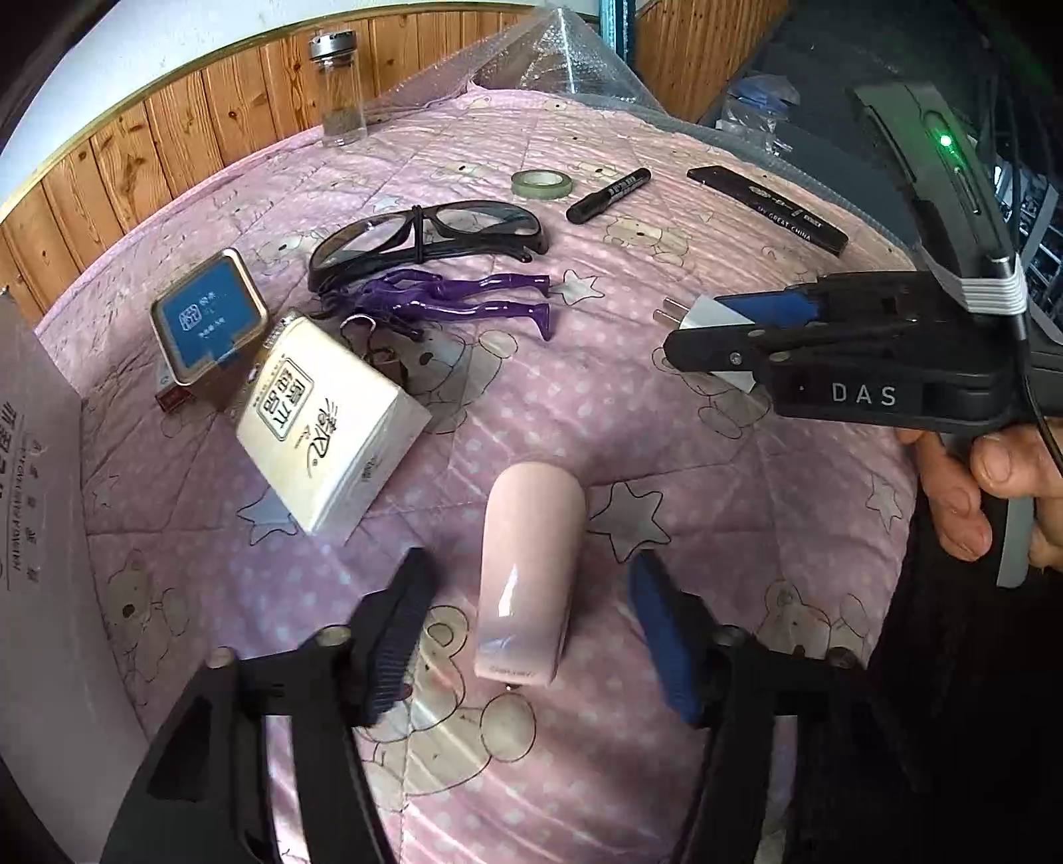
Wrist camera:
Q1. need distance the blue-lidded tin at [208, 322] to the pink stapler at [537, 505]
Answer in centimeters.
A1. 14.4 cm

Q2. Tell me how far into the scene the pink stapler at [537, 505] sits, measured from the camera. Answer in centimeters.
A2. 9.7 cm

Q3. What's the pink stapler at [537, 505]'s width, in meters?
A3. 0.023 m

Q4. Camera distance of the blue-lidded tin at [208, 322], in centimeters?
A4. 11.6 cm

